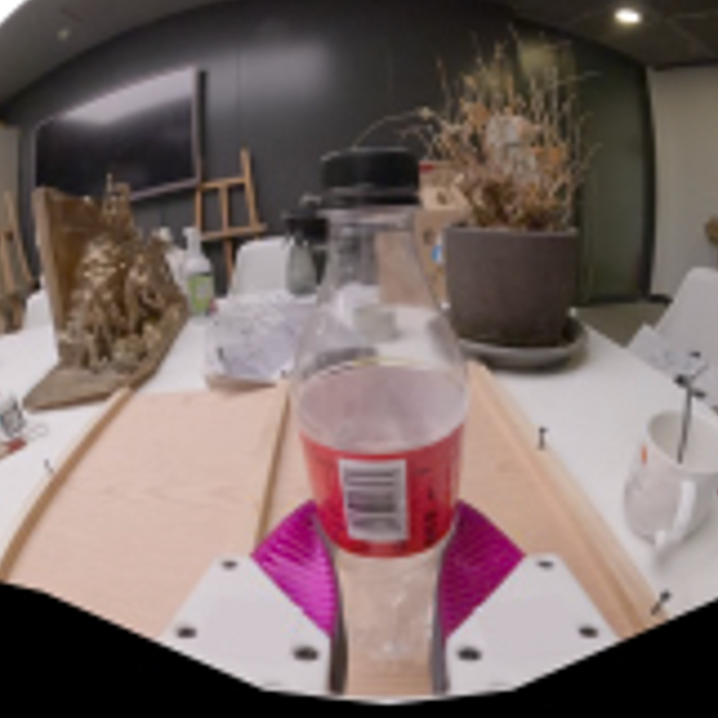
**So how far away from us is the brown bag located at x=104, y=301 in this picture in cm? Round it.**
59 centimetres

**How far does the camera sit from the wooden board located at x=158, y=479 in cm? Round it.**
36 centimetres

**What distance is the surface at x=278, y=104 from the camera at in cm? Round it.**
209 centimetres

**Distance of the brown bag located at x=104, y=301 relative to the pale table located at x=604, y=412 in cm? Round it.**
81 centimetres

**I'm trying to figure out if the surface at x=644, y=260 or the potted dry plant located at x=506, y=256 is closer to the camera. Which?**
the potted dry plant located at x=506, y=256

